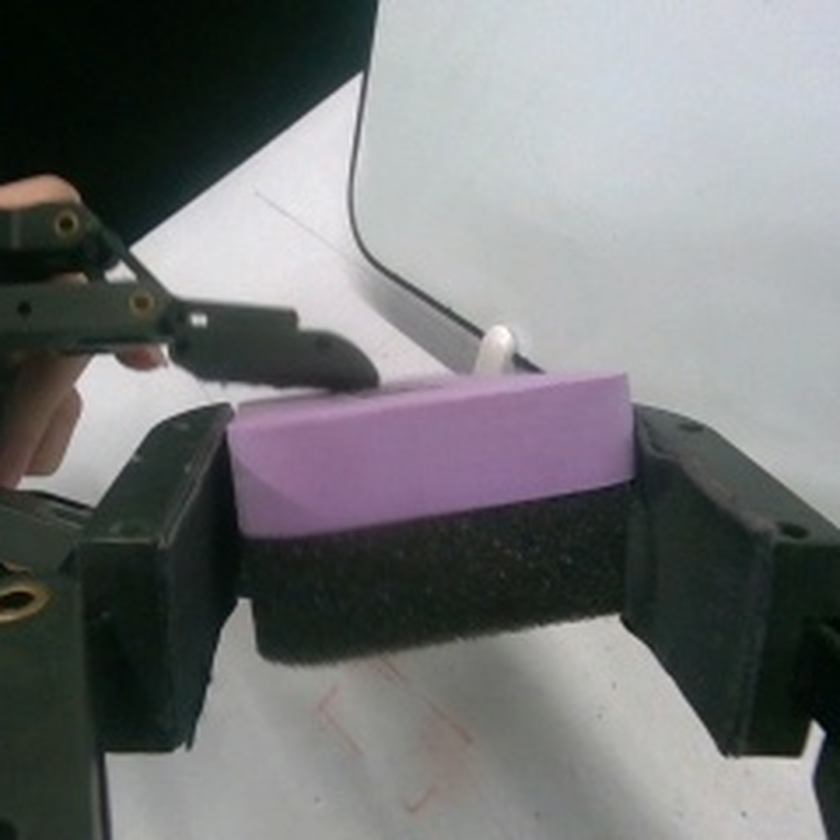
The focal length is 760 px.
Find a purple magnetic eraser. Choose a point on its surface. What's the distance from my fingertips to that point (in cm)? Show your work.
Where the fingertips would meet: pixel (416, 463), depth ≈ 11.2 cm
Purple magnetic eraser: pixel (432, 446), depth ≈ 8.8 cm
Forward = object depth − fingertip depth = 8.8 − 11.2 = -2.4 cm
Right of the fingertips ≈ 0.0 cm
Down from the fingertips ≈ -0.3 cm
Straight-line distance = √(forward² + right² + down²) = √((-2.4)² + 0.0² + (-0.3)²) = 2.4 cm
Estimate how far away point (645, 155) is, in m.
0.182
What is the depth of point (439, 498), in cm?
8.8
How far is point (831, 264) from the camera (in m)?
0.146
